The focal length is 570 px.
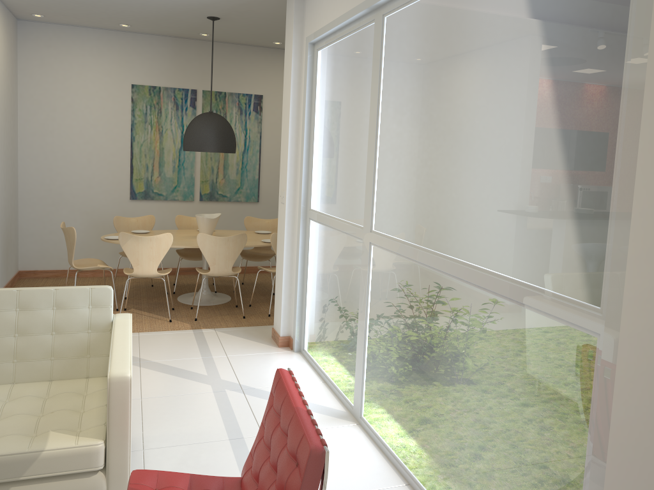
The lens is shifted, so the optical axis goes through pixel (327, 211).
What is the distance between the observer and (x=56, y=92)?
23.2 feet

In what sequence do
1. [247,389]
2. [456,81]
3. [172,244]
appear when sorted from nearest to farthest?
[456,81] < [247,389] < [172,244]

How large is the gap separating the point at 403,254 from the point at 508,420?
1.09 m

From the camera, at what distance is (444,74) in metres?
2.76

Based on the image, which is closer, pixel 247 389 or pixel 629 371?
pixel 629 371

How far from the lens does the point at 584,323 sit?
1.88 meters

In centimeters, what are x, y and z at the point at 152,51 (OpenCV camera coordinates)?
(-228, -209, 737)

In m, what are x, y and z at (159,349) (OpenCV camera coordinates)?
(-1.44, 1.19, 4.86)

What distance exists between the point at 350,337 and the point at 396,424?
80 cm

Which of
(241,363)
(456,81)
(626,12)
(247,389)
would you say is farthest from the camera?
(241,363)

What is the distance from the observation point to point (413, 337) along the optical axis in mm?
3026

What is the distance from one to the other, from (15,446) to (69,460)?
229 millimetres

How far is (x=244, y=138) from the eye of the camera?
7.87 meters

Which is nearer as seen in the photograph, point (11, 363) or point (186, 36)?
point (11, 363)

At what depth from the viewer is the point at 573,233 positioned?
1945 millimetres

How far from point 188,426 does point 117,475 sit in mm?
1058

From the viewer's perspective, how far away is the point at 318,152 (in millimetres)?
4611

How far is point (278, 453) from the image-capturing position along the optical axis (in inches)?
79.8

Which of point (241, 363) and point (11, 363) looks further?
point (241, 363)

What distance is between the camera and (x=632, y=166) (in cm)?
164

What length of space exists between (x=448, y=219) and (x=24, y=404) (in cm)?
225

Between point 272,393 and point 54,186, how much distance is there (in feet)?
19.2

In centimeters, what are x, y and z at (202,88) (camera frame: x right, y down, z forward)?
(-168, -167, 763)
